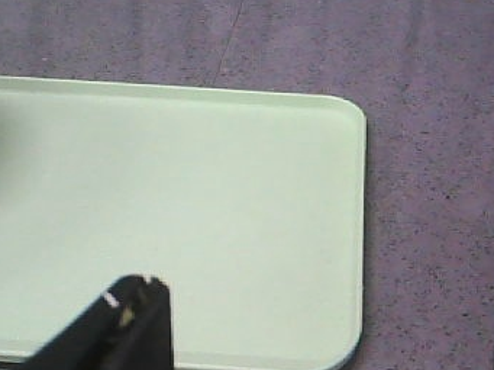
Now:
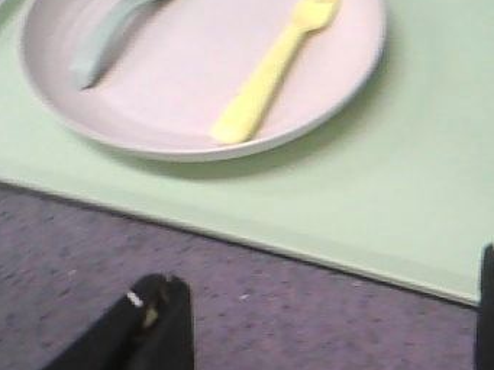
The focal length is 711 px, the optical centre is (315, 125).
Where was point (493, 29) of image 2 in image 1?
[296, 145]
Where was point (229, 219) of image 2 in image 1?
hidden
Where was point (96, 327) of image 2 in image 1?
on the gripper
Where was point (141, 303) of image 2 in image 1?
on the gripper
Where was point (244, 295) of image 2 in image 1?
out of view
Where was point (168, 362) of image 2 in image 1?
on the gripper
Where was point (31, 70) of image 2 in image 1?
out of view
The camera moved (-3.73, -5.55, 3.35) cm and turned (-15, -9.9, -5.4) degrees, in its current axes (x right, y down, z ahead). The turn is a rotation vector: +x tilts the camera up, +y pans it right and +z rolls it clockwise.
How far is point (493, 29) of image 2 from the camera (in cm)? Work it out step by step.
In image 1: (296, 145)
Lens distortion: small
Corrected for the turn = (296, 145) rotated by (15, 9.9, 5.4) degrees = (429, -41)
Parallax in y = -41 - 29 = -70 px
Pixels from centre = -41 - 125 = -166 px
Depth = (focal length * move down - pixels from centre * move ahead) / parallax = (711 * (-5.55) - (-166) * 3.35) / (-70) = (-3946.05 - (-556.1)) / (-70) = -3389.95 / (-70) = 48.4 cm
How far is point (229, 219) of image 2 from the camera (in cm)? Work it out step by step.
In image 1: hidden, so can't triangulate
Depth by eye: about 38.1 cm
